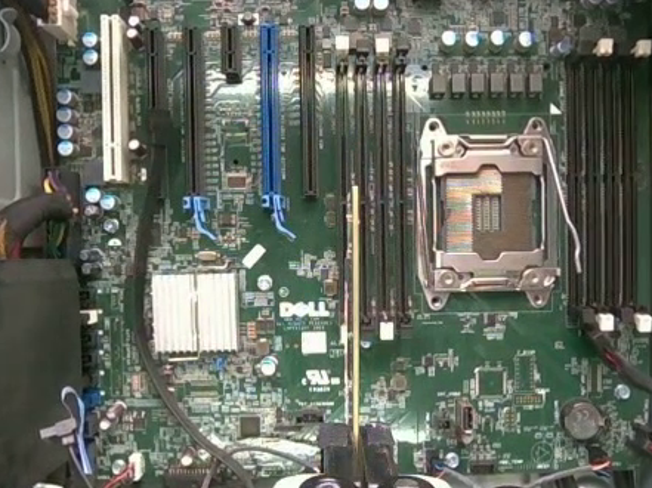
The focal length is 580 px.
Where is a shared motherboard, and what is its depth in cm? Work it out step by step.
Position in the image: (405, 204)
Edges: (83, 216), (648, 191)
Apparent size = √((648 - 83)² + (216 - 191)²) = 566 px
Actual size ≈ 30.9 cm
Depth = focal length · actual size / apparent size = 580 · 30.9 / 566 = 31.7 cm
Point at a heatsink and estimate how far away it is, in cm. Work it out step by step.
Position in the image: (195, 305)
Edges: (154, 315), (237, 311)
Apparent size = √((237 - 154)² + (315 - 311)²) = 83 px
Actual size ≈ 4.4 cm
Depth = focal length · actual size / apparent size = 580 · 4.4 / 83 = 30.7 cm
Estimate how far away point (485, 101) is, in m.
0.316
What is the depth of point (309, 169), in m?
0.313
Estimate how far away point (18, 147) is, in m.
0.288
